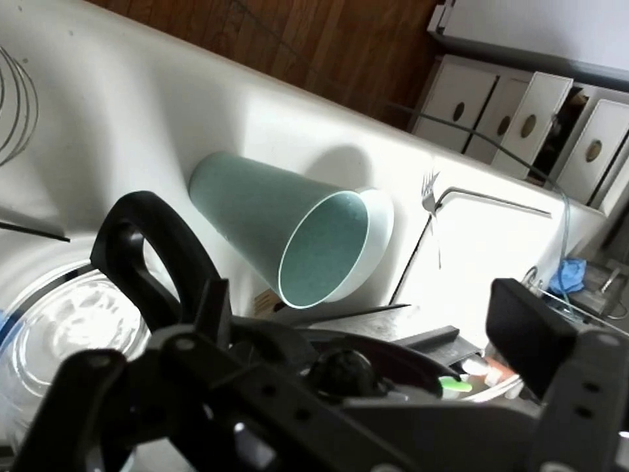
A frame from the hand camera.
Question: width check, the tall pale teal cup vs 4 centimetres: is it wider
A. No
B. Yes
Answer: B. Yes

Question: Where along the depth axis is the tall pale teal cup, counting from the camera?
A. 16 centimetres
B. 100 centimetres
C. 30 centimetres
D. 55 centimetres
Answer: C. 30 centimetres

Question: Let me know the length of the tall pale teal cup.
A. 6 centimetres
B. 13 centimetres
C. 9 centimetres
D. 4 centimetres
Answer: B. 13 centimetres

